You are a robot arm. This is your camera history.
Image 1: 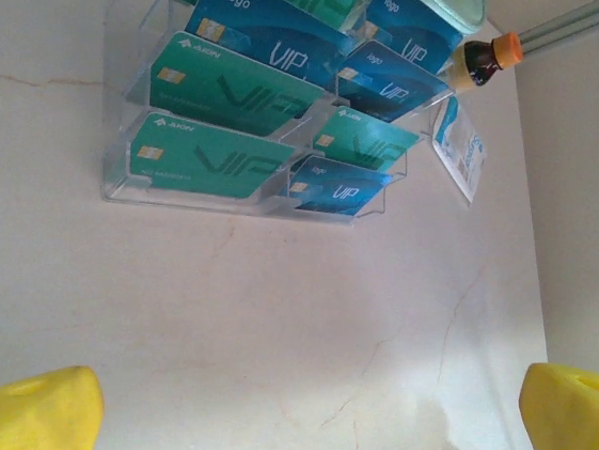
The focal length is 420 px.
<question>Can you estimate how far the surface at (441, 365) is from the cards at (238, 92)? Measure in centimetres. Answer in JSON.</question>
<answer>{"estimate_cm": 33.0}</answer>
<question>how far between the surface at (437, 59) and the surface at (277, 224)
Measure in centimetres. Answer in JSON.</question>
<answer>{"estimate_cm": 15.2}</answer>
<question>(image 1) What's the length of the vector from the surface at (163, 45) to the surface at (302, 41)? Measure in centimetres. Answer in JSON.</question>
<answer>{"estimate_cm": 6.9}</answer>
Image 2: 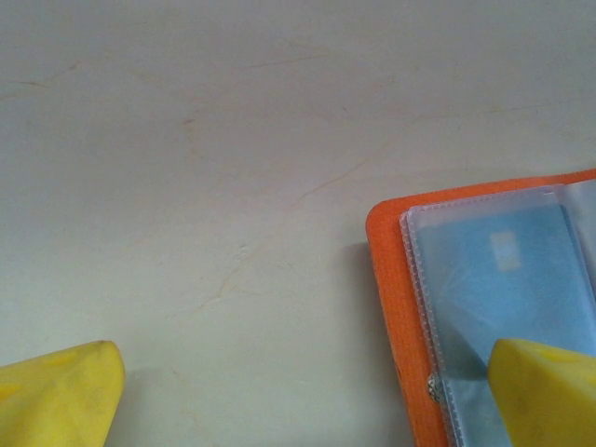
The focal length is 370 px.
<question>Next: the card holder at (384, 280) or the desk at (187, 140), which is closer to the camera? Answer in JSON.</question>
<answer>{"estimate": "card holder"}</answer>
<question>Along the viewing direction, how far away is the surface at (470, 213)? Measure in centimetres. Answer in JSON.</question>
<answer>{"estimate_cm": 10.1}</answer>
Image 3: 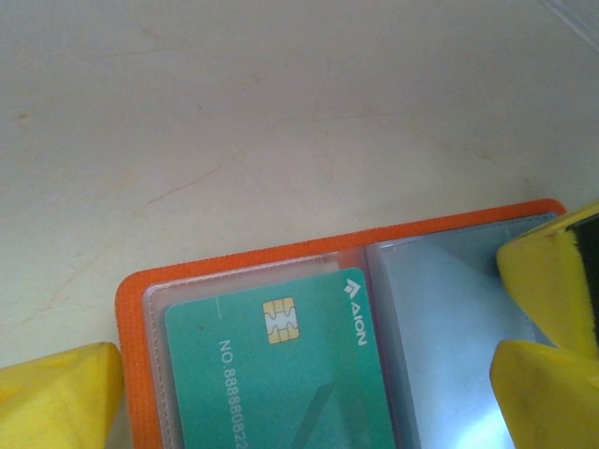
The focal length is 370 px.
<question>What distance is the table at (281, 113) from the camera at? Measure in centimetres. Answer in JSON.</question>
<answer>{"estimate_cm": 12.1}</answer>
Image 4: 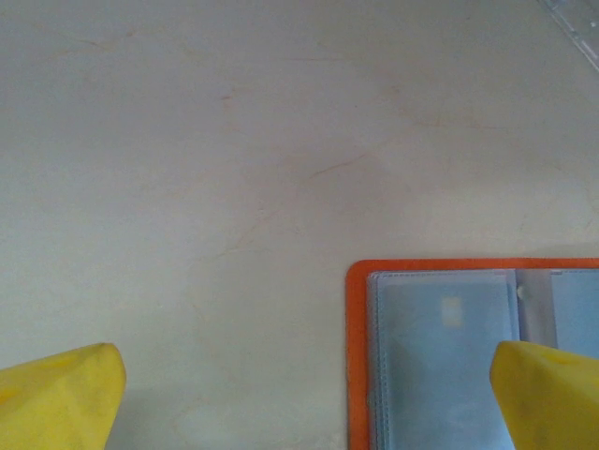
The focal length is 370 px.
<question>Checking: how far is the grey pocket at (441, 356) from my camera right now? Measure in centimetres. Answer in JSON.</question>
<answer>{"estimate_cm": 13.7}</answer>
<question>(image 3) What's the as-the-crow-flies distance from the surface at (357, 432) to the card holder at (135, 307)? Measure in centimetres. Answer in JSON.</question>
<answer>{"estimate_cm": 6.8}</answer>
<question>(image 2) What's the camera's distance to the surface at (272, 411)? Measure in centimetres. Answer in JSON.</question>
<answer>{"estimate_cm": 10.8}</answer>
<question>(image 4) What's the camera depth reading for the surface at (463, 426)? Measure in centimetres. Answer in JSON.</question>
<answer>{"estimate_cm": 13.6}</answer>
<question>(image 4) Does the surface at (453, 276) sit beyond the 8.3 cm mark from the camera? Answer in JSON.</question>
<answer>{"estimate": true}</answer>
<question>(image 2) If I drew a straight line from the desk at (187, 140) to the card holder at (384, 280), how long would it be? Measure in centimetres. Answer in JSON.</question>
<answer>{"estimate_cm": 7.6}</answer>
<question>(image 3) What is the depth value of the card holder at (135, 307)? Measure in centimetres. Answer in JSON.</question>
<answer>{"estimate_cm": 9.8}</answer>
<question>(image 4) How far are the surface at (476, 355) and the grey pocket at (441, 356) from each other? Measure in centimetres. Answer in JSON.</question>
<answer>{"estimate_cm": 1.5}</answer>
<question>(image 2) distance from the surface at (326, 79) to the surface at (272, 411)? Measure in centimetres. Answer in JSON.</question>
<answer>{"estimate_cm": 10.8}</answer>
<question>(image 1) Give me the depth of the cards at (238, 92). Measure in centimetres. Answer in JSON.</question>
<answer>{"estimate_cm": 21.0}</answer>
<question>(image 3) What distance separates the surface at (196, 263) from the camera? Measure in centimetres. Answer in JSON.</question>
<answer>{"estimate_cm": 10.5}</answer>
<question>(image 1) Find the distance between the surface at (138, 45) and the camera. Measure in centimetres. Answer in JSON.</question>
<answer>{"estimate_cm": 23.6}</answer>
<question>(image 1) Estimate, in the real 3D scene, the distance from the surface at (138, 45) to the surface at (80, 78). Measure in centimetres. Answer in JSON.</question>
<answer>{"estimate_cm": 4.1}</answer>
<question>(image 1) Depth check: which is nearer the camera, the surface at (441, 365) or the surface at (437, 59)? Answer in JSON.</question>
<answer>{"estimate": "surface at (437, 59)"}</answer>
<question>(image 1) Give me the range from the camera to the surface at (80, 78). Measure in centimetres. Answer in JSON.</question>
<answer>{"estimate_cm": 21.2}</answer>
